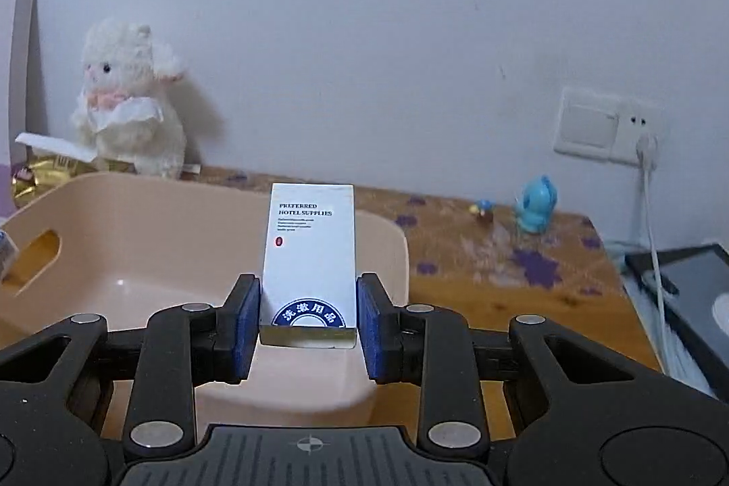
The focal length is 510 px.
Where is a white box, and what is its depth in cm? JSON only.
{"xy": [310, 265], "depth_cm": 14.1}
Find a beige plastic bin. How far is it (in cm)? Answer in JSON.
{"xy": [144, 247], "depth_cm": 45.2}
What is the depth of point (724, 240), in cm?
62.8
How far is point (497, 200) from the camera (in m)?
0.68
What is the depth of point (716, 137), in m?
0.57
